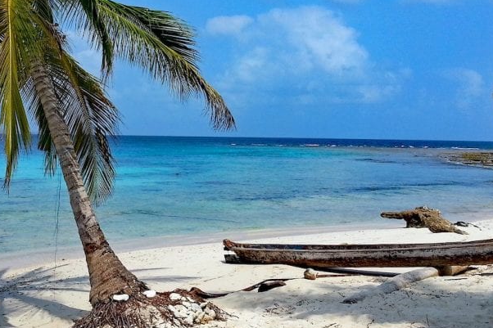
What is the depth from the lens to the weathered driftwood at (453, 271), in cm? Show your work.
Edges: (437, 269), (469, 269)
Actual span parallel to the image plane ≈ 37.0 cm
Span in the image = 469 − 437 = 32 px
Focal length ≈ 550 px
Depth = focal length × actual span ÷ span in the image = 550 × 37.0 ÷ 32 = 635.9 cm
